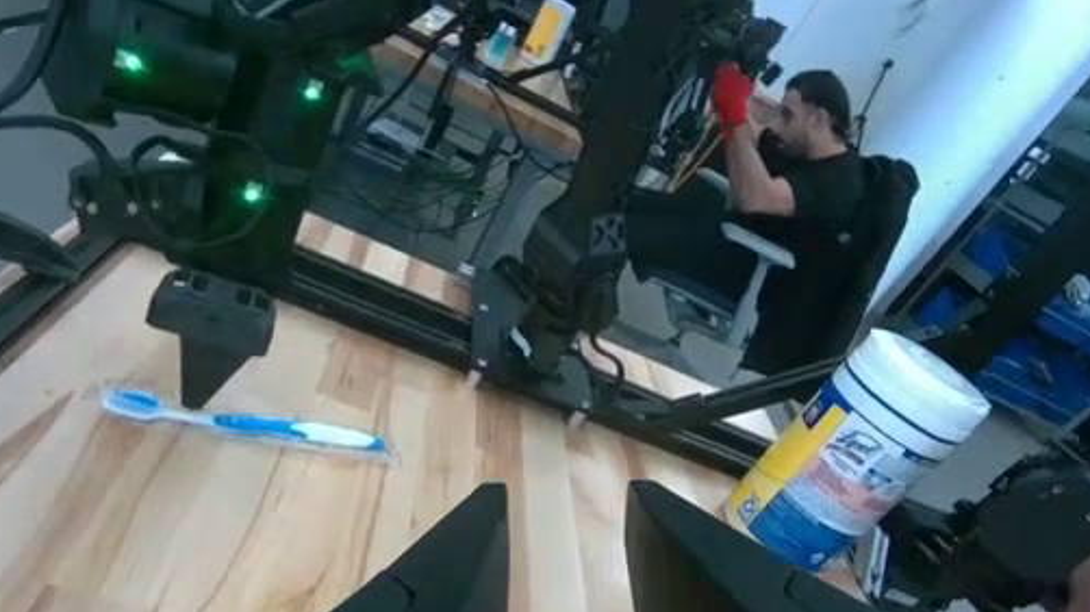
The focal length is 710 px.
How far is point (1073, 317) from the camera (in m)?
4.51
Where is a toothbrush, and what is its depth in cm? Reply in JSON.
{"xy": [131, 404], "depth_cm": 43.8}
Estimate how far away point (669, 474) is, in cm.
67.9
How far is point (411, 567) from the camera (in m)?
0.07
